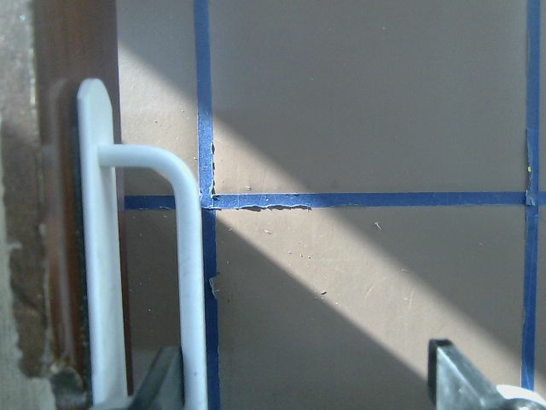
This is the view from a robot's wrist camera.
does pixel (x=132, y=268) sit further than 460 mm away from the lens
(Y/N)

N

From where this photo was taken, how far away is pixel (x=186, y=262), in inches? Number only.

5.1

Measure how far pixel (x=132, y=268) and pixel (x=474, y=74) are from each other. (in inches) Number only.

11.0

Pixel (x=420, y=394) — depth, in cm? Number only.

29.2

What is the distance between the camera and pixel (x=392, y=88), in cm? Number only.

27.9

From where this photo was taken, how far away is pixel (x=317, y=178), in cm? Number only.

28.1

